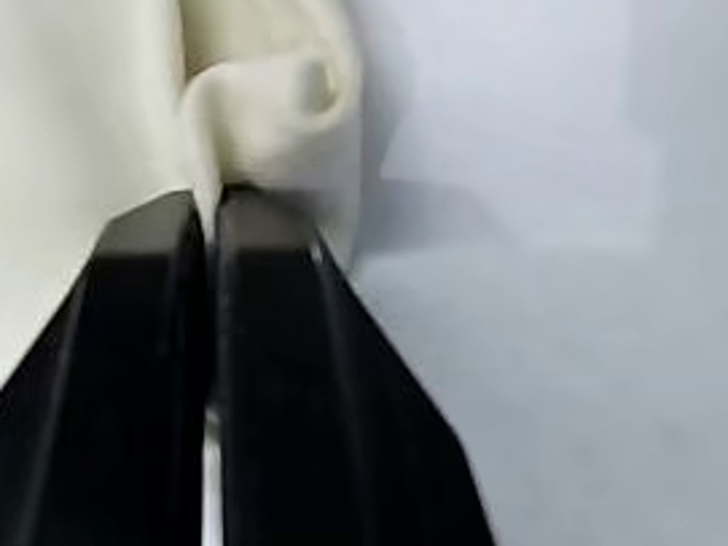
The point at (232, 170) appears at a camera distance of 0.088 metres.
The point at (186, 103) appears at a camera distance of 0.090 metres.
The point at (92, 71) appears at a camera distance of 0.100 metres.
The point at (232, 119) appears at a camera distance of 0.089 metres.
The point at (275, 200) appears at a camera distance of 0.082 metres.
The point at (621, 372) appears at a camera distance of 0.097 metres.
